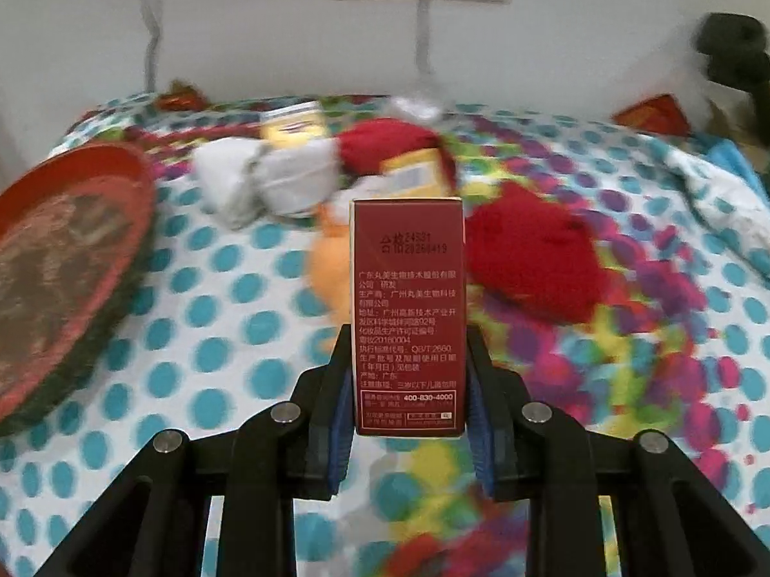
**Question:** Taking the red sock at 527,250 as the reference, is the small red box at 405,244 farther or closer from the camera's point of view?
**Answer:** Closer.

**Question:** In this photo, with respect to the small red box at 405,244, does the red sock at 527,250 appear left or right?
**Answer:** Right.

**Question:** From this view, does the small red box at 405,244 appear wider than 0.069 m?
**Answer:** Nope.

